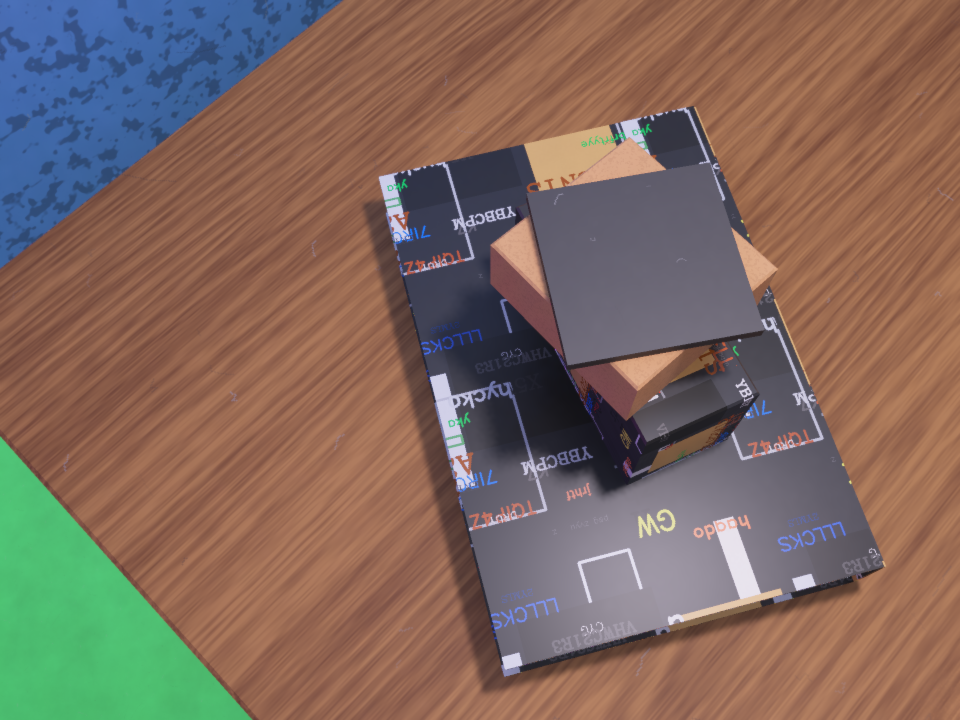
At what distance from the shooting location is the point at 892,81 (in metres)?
0.442

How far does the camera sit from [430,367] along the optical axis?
361mm

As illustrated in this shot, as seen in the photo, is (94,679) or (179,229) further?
(94,679)

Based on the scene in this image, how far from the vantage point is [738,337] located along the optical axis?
28.0 centimetres

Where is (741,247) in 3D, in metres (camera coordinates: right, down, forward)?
(0.078, -0.034, 0.293)

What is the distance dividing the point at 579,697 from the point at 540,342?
0.127 metres

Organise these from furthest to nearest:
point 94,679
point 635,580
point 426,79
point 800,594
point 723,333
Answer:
point 94,679, point 426,79, point 800,594, point 635,580, point 723,333

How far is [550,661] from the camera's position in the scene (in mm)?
348

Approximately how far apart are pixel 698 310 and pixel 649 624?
11.1 centimetres

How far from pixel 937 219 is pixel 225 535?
0.317 m

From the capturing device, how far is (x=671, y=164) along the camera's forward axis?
0.393 m

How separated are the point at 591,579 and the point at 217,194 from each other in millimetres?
229

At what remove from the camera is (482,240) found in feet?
1.250

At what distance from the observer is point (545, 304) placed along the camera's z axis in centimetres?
29.1

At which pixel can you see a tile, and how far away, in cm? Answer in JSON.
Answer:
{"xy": [642, 266], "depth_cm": 28.7}

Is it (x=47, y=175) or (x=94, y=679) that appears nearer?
(x=47, y=175)

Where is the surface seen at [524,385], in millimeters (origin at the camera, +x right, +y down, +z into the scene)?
(16, 9, 358)

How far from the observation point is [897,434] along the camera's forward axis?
0.379 meters
